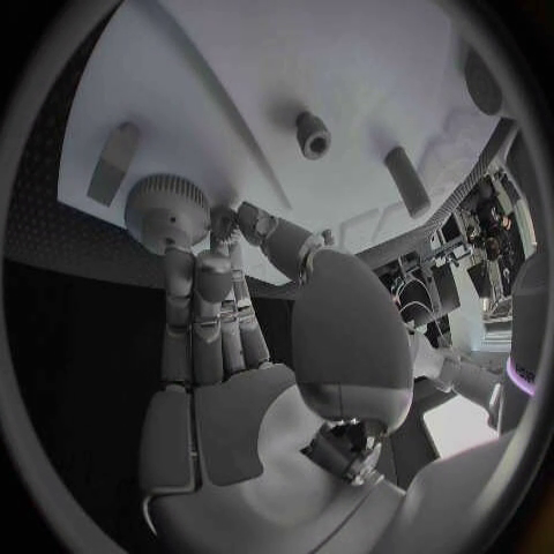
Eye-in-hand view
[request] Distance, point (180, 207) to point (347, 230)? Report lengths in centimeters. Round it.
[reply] approx. 18 cm
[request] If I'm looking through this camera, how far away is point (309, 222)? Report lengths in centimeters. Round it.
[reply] approx. 16 cm
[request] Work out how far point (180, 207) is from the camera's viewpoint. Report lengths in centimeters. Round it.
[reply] approx. 8 cm
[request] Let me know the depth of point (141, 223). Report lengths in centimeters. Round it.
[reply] approx. 8 cm
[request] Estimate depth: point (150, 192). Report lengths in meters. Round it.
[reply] approx. 0.06 m
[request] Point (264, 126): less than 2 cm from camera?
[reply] no
